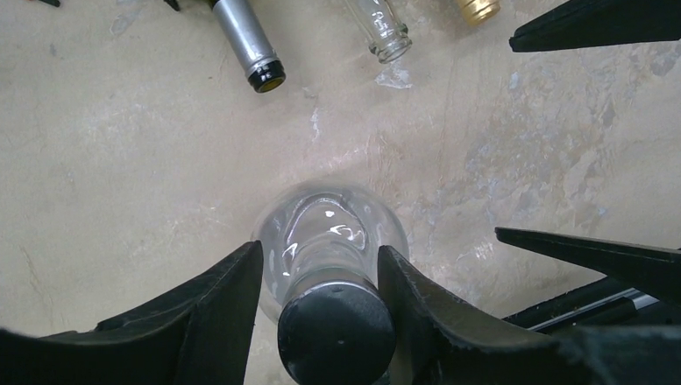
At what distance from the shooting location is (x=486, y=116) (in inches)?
13.73

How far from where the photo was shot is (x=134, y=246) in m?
0.34

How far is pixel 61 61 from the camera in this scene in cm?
32.6

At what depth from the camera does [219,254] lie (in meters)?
0.34

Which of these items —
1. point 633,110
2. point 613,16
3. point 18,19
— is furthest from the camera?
point 633,110

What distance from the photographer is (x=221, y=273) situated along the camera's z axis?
0.11m

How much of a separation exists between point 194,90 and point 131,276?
0.575 ft

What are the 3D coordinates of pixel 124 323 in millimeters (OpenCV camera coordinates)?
(-41, 25, 72)

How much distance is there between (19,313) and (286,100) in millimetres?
303

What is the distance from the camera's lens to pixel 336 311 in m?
0.10

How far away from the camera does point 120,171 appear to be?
332mm

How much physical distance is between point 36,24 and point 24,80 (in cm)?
5.0

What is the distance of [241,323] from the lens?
11.2 centimetres

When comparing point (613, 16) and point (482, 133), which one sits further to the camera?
point (482, 133)

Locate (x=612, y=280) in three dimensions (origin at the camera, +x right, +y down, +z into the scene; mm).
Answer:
(261, 85, 362)

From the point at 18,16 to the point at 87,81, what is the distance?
0.08 metres

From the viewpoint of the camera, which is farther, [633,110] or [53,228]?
[633,110]

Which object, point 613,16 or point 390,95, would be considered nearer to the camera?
point 613,16

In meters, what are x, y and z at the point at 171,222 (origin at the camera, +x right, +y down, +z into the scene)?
(-0.151, 0.027, 0.336)

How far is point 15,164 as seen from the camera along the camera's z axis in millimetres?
326

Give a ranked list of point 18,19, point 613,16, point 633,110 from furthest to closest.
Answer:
point 633,110 → point 18,19 → point 613,16

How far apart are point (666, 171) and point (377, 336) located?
40.1 centimetres

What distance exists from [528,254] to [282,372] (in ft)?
0.83
